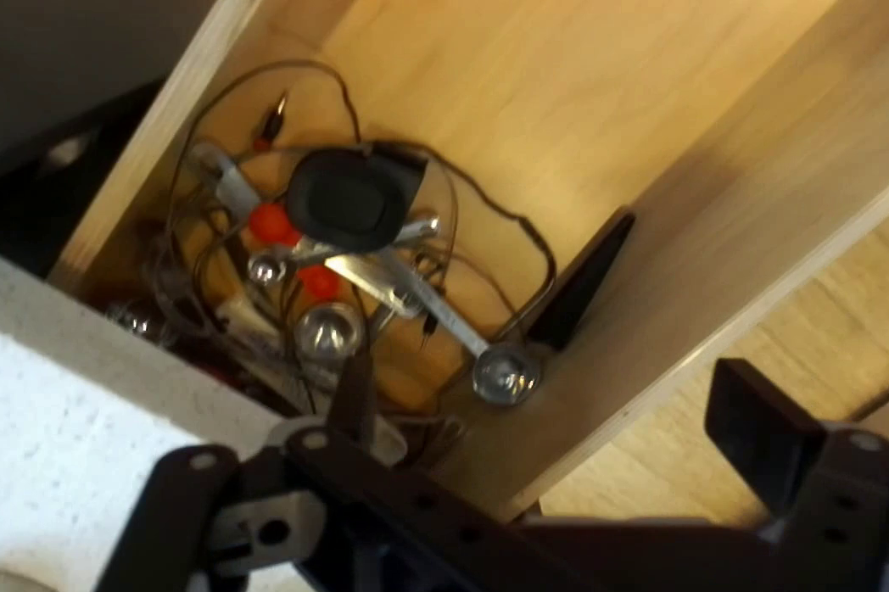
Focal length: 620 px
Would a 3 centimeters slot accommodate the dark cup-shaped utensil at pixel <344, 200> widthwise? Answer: no
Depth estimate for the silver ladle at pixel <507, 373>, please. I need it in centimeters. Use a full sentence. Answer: From the viewpoint of this photo, the silver ladle at pixel <507, 373> is 37.3 centimeters away.
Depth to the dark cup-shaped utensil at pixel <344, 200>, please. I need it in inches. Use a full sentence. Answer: The dark cup-shaped utensil at pixel <344, 200> sits 12.1 inches from the camera.
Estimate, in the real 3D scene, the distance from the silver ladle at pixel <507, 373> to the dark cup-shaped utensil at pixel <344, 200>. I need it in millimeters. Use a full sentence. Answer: The real-world distance between the silver ladle at pixel <507, 373> and the dark cup-shaped utensil at pixel <344, 200> is approximately 144 millimeters.
